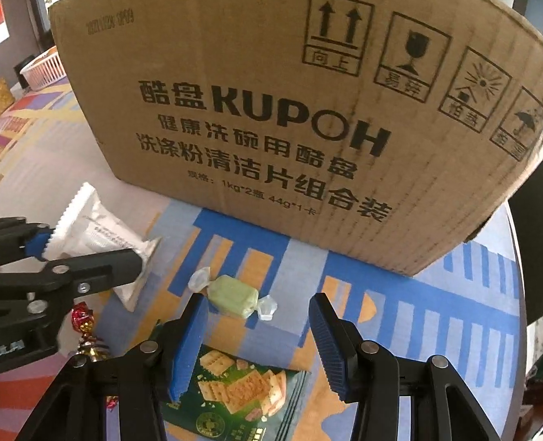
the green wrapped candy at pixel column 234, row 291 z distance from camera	12.5 cm
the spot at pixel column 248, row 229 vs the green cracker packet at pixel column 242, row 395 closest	the green cracker packet at pixel column 242, row 395
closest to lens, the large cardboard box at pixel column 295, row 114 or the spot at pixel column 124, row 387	the spot at pixel column 124, row 387
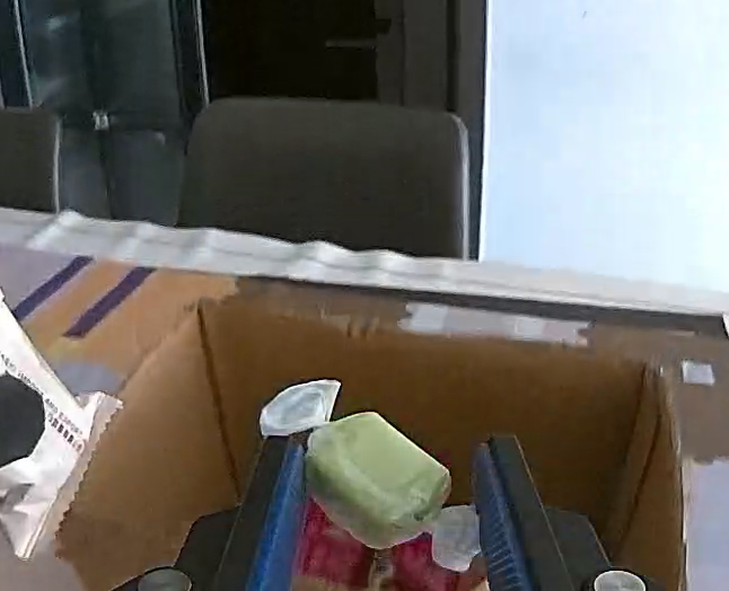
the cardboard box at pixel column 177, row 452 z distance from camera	33.8 cm
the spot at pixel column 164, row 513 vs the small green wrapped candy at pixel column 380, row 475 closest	the small green wrapped candy at pixel column 380, row 475
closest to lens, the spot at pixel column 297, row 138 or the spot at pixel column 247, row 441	the spot at pixel column 247, row 441
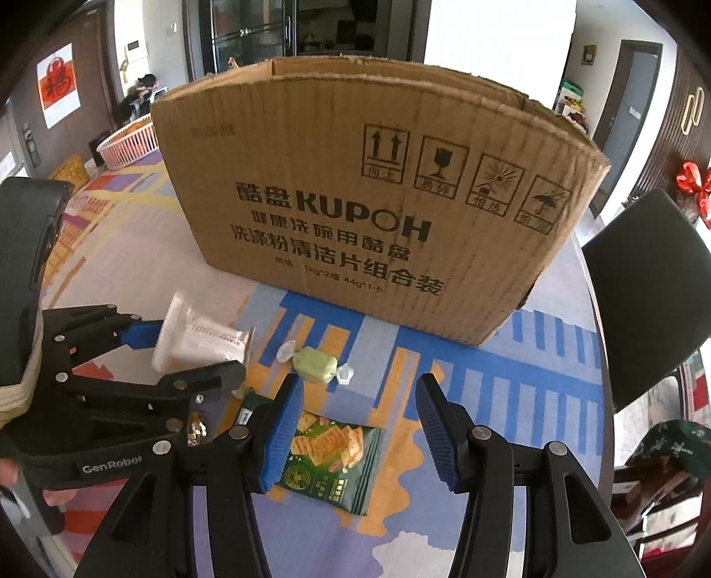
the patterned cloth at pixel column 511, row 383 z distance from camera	16.5 cm
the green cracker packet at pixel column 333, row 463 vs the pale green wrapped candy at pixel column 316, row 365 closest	the green cracker packet
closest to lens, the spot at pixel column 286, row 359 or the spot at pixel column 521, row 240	the spot at pixel column 521, row 240
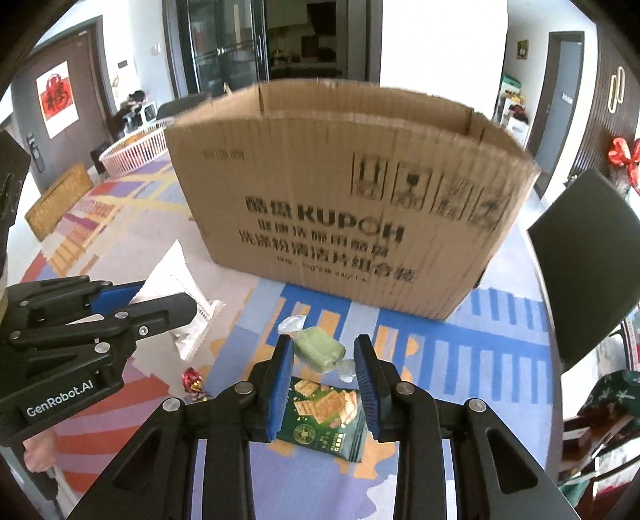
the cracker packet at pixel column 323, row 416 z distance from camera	13.4 cm
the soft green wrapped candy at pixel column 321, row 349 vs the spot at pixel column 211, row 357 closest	the soft green wrapped candy at pixel column 321, row 349
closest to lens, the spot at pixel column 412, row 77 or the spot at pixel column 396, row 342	the spot at pixel column 396, row 342
